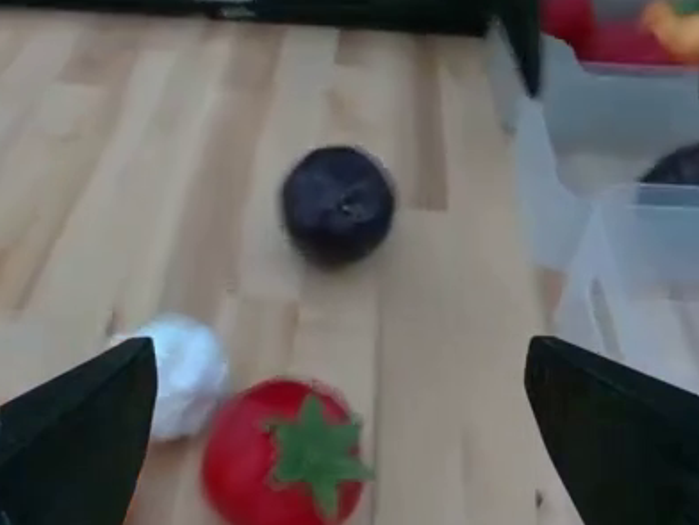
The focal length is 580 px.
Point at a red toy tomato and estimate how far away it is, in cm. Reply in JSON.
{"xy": [286, 474], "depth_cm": 20.8}
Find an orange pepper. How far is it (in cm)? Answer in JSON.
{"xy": [682, 20], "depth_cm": 40.3}
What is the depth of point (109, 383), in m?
0.086
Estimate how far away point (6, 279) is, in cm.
34.2
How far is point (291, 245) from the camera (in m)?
0.356
